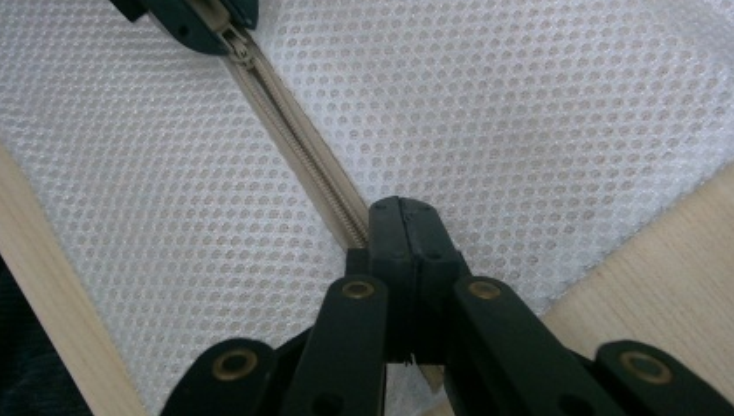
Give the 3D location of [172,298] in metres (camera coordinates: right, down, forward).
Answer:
(-0.061, 0.028, 0.118)

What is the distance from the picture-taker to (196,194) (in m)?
0.120

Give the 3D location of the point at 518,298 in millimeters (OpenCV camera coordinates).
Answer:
(25, 15, 64)

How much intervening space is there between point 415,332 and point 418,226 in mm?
22

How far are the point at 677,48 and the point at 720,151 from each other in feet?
0.107

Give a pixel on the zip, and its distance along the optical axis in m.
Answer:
[303, 137], 0.119 m

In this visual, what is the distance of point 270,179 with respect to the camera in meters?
0.119

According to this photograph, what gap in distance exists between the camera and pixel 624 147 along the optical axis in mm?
110

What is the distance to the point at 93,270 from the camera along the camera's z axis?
4.83 inches

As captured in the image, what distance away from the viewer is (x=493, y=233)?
0.365ft

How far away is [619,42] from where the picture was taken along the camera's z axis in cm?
11.3

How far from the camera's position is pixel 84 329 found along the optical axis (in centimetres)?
12.1

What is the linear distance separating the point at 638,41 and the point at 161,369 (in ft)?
0.580

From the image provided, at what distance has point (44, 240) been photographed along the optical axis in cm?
12.5

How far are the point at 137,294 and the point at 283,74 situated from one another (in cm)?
8.5
